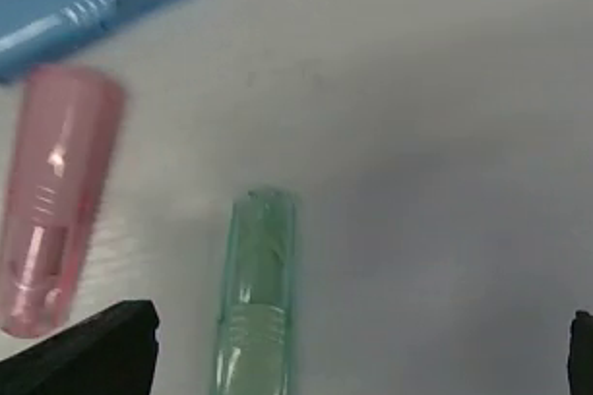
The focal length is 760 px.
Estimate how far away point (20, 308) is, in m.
0.236
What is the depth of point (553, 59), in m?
0.271
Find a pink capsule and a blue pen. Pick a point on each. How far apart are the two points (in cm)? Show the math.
Pink capsule: pixel (70, 113), depth ≈ 23.2 cm
Blue pen: pixel (28, 20), depth ≈ 22.7 cm
Offset in the image plane ≈ 2.9 cm
Depth offset = 23.2 − 22.7 = 0.5 cm
Straight-line distance = √(offset in the image plane² + depth offset²) = √(2.9² + 0.5²) = 2.9 cm
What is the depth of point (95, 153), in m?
0.238
